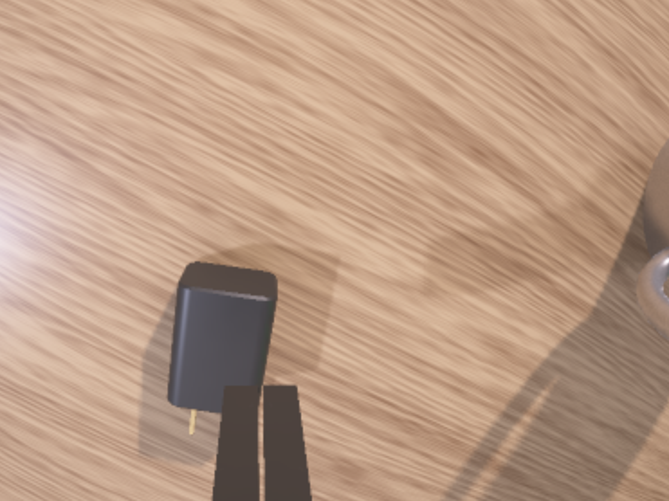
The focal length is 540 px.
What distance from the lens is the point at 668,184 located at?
6.99 inches

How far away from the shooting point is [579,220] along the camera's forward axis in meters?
0.190

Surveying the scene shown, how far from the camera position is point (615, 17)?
17.2 centimetres

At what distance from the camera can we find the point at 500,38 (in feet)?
0.557

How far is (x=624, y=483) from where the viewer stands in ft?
0.762

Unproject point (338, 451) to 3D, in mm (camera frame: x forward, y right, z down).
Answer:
(204, 3, 80)

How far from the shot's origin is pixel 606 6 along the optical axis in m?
0.171

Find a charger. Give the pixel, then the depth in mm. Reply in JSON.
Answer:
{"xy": [219, 334], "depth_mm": 156}

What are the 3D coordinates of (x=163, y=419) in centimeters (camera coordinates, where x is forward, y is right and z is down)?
(19.2, -6.4, 6.6)

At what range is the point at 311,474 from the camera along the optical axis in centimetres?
20.6

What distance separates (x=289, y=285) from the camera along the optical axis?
7.22 inches
